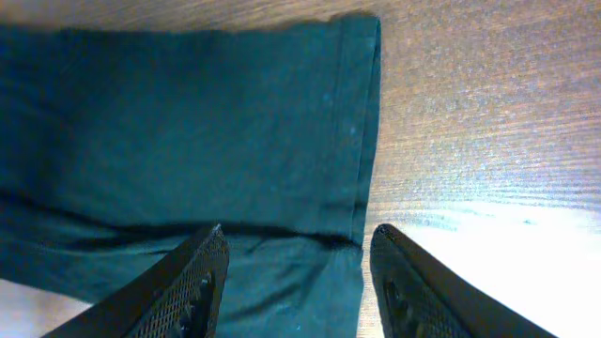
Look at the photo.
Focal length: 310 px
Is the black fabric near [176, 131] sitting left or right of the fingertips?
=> Left, that's it.
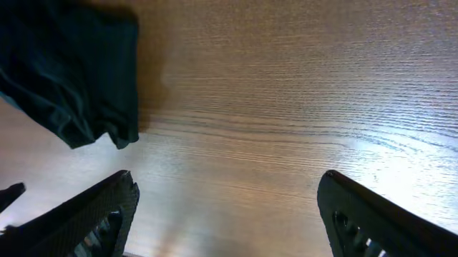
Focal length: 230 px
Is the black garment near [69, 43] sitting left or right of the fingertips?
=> Left, that's it.
